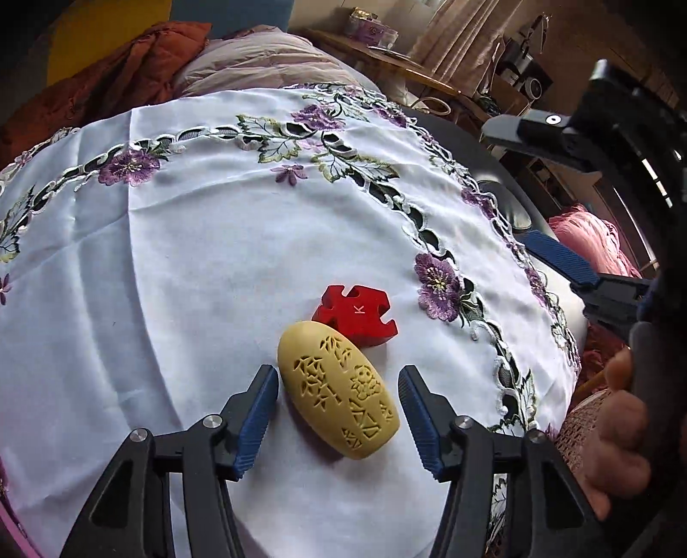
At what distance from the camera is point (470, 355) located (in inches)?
7.04

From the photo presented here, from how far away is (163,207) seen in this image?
14.7cm

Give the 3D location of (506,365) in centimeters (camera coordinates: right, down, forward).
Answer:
(14.2, 5.5, 18.5)

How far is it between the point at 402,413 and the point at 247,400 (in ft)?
0.304

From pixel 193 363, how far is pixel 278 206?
0.401ft

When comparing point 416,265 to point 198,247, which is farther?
point 416,265

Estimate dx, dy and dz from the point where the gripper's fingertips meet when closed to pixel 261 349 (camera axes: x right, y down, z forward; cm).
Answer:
(-4.0, -0.9, 0.3)

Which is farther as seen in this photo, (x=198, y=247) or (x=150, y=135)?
(x=150, y=135)

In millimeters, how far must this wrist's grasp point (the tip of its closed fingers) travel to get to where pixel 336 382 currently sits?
18

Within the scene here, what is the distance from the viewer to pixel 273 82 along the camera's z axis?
1.037 feet

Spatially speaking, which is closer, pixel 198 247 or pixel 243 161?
pixel 198 247

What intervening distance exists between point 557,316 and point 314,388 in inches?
13.48

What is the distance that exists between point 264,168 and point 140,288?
0.443ft

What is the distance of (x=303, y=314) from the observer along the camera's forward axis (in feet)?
0.496

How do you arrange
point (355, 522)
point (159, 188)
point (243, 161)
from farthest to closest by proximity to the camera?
point (243, 161), point (159, 188), point (355, 522)

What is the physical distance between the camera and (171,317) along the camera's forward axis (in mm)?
122

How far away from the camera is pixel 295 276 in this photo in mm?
161

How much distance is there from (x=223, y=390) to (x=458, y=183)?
0.352 meters

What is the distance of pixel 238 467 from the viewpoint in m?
0.064

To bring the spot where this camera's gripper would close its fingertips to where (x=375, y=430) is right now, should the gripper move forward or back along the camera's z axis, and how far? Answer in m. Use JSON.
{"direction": "back", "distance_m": 0.021}

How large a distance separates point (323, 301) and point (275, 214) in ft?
0.247

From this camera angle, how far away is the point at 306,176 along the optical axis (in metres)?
0.202

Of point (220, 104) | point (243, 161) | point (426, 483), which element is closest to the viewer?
point (426, 483)

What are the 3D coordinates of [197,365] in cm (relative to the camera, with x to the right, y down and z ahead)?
(-7.1, 3.3, 11.7)

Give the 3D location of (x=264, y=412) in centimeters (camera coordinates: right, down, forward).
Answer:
(-2.9, 4.5, 9.7)

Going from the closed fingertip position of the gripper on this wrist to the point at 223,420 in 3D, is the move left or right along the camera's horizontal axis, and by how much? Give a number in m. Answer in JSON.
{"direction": "left", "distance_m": 0.038}

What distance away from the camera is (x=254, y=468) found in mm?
104
